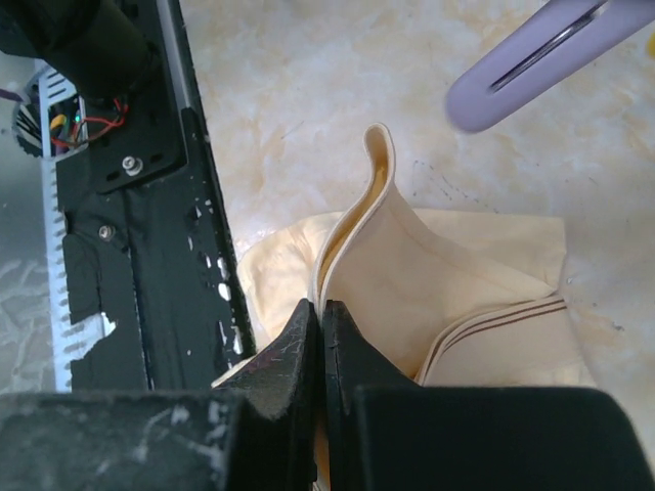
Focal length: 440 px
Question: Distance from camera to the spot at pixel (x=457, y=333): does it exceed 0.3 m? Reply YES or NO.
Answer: NO.

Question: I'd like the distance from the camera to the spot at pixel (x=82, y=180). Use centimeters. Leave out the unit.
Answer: 32.8

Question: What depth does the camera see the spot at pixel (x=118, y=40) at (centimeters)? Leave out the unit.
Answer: 30.5

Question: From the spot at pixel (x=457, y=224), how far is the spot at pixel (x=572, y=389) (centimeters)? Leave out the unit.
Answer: 22.1

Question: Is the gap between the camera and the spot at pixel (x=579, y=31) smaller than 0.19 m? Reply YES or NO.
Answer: YES.

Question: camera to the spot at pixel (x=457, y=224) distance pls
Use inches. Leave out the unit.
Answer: 9.8

